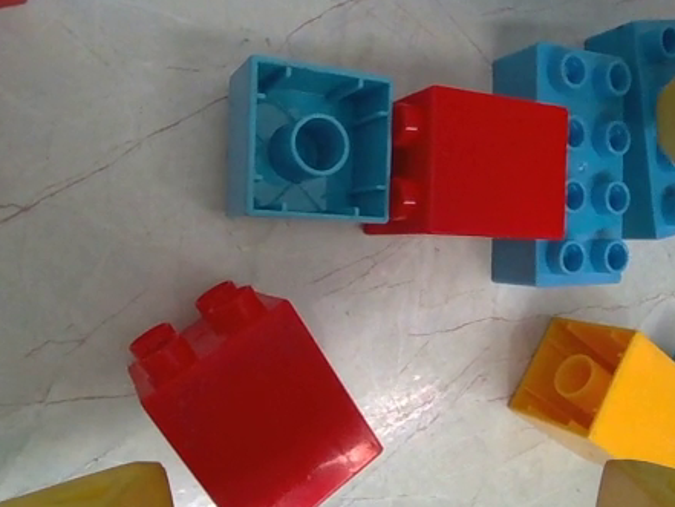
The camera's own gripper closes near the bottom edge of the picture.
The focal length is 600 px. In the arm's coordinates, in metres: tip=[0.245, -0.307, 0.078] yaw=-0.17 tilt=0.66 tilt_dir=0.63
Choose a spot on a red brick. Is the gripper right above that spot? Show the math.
Red brick: pixel (253, 417)
Going straight down, the gripper lands at: (316, 449)
Offset right in the picture ≈ -0.013 m
Offset up in the picture ≈ 0.008 m
Picture right, in the arm's axes = (cos(yaw), sin(yaw)) = (cos(-0.17), sin(-0.17)) = (0.986, -0.169)
Picture up, in the arm's axes = (-sin(yaw), cos(yaw)) = (0.169, 0.986)
Move = offset right · picture right + offset up · picture up = -0.013 · (0.986, -0.169) + 0.008 · (0.169, 0.986) = (-0.011, 0.010) m
Goal = tip + move = (0.245, -0.307) + (-0.011, 0.010) = (0.234, -0.297) m
Length of the move = √((-0.011)² + 0.010²) = 0.015 m
Lined up (within 0.02 m)? 0.015 < 0.02, so yes
